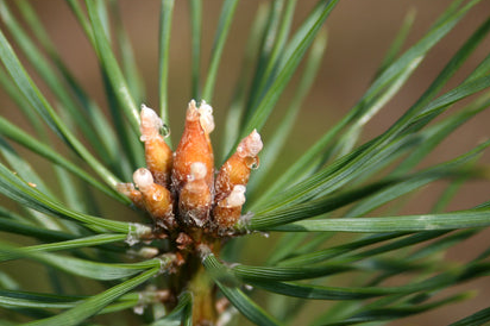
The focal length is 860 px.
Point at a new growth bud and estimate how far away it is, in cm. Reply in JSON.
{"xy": [190, 181], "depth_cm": 8.7}
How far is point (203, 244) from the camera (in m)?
0.092
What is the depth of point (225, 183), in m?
0.092
